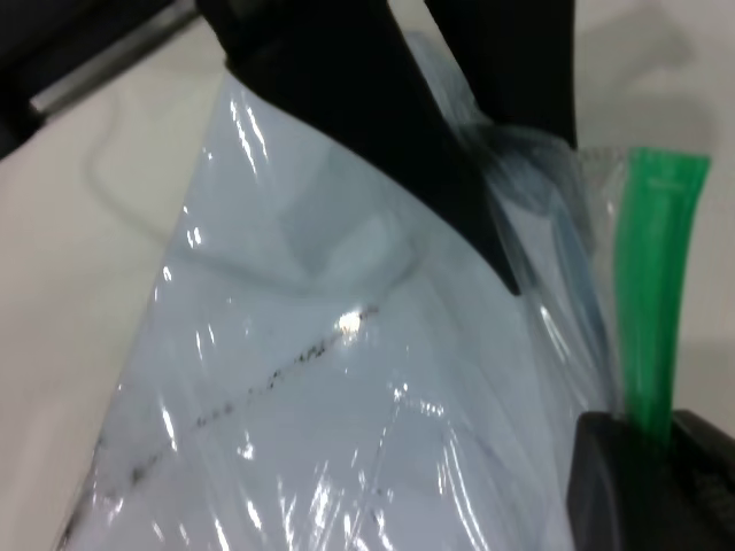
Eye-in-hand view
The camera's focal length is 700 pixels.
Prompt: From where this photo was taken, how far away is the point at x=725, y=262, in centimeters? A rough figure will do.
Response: It's about 22 cm away.

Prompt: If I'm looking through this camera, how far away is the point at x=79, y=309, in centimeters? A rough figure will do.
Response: Approximately 28 cm.

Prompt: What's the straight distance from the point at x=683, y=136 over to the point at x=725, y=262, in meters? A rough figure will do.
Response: Estimated: 0.04 m.

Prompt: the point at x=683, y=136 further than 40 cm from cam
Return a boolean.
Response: False

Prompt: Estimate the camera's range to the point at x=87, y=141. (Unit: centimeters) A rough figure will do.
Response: Roughly 29 cm.

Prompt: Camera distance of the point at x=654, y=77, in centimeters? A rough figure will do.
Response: Maybe 23 cm.

